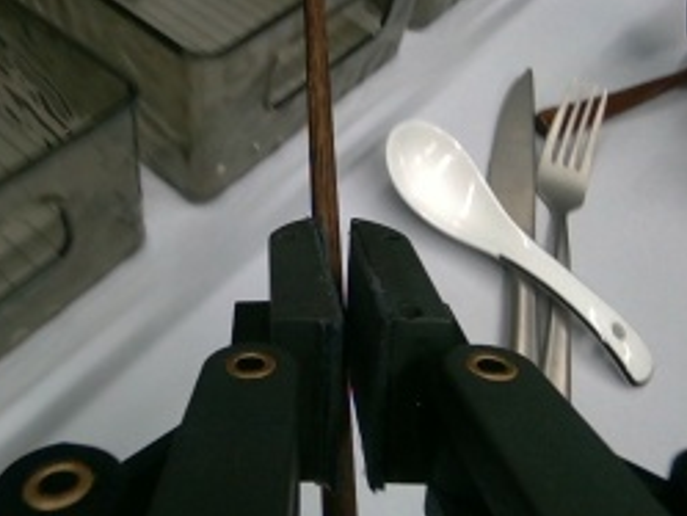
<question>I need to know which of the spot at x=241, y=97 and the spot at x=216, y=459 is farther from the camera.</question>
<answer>the spot at x=241, y=97</answer>
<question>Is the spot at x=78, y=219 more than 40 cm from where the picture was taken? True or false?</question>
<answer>false</answer>
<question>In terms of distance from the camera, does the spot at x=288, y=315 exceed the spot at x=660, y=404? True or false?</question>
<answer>false</answer>
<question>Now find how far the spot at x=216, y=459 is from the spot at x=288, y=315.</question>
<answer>around 2.4 cm</answer>
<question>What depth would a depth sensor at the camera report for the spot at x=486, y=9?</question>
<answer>around 35.5 cm</answer>
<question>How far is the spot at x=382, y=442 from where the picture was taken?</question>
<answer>around 8.2 cm</answer>
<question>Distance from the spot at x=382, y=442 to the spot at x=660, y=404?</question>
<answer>around 19.2 cm</answer>
